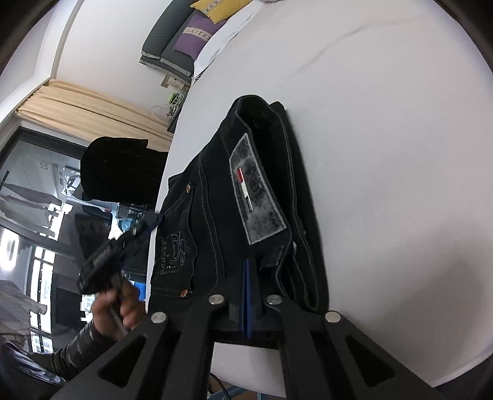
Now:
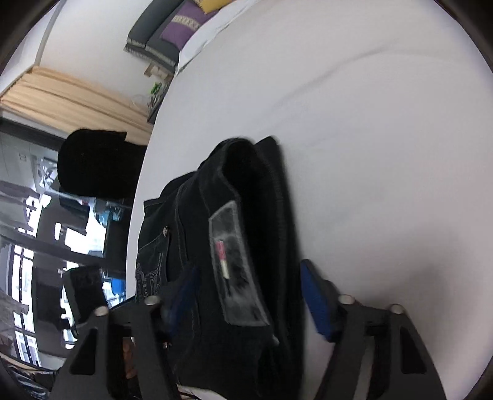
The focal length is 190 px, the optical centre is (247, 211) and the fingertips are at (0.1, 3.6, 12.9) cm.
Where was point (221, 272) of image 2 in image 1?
[241, 195]
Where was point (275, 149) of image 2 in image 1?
[282, 110]
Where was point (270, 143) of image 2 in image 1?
[277, 105]
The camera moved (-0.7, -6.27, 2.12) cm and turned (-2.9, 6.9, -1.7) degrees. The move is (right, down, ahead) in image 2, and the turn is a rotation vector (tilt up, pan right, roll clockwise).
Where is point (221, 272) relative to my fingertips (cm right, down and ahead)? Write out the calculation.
Same point in image 1: (241, 195)
Lens distortion: small
With the camera's turn undone = (241, 195) rotated by (2.9, -6.9, 1.7) degrees = (218, 185)
Parallax in y = 185 - 272 = -87 px
Pixels from centre = 185 - 211 = -26 px
Depth = (focal length * move down - pixels from centre * move ahead) / parallax = (190 * (-6.27) - (-26) * 2.12) / (-87) = (-1191.3 - (-55.12)) / (-87) = -1136.18 / (-87) = 13.1 cm
Right of the camera: about -1.9 cm
Down from the camera: about 4.4 cm
From the fingertips = (right, down, depth) - fingertips = (-1.9, 4.4, 13.1) - (0.1, 3.6, 12.9) = (-2.0, 0.8, 0.2) cm
Between the fingers? maybe
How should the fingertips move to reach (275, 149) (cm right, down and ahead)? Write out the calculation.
Same point in image 1: (282, 110)
Lens distortion: too large to triangulate
Depth by eye: about 16.4 cm
Right of the camera: about 2.5 cm
Down from the camera: about -5.6 cm
From the fingertips = (right, down, depth) - fingertips = (2.5, -5.6, 16.4) - (0.1, 3.6, 12.9) = (2.4, -9.2, 3.5) cm
Between the fingers? no
